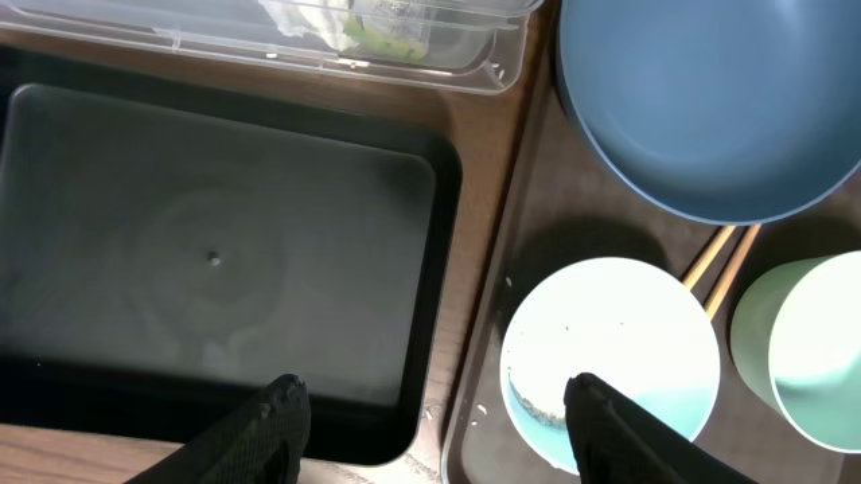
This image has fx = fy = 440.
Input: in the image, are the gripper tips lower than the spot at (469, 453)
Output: no
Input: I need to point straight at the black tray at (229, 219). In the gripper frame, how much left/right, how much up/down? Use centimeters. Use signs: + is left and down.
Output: [+12.5, +3.2]
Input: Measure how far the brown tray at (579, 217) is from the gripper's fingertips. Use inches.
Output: 8.6
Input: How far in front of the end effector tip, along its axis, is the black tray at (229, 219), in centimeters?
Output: 17.5
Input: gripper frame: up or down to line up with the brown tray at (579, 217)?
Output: down
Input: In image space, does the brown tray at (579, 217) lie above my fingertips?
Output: yes
